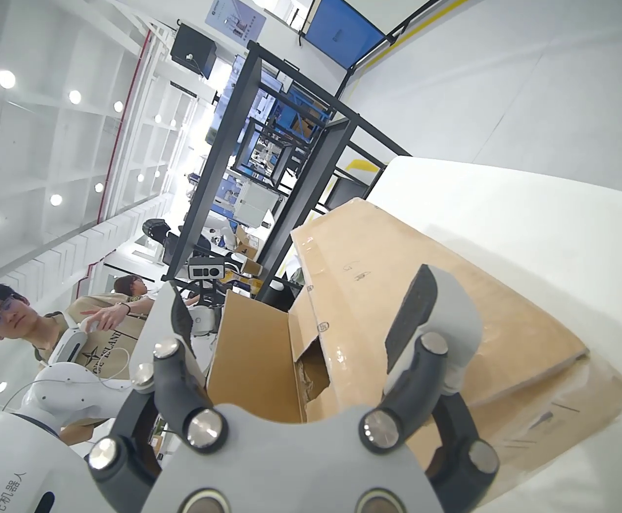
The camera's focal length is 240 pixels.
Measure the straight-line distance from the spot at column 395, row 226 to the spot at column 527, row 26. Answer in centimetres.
About 181.7 centimetres

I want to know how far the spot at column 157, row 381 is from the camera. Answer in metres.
About 0.065 metres

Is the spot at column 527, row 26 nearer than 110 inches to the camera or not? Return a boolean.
True

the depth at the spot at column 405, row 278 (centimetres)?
About 18.2 centimetres

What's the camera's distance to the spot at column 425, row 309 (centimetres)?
About 7.5 centimetres

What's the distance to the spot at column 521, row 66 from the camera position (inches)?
About 42.4 inches

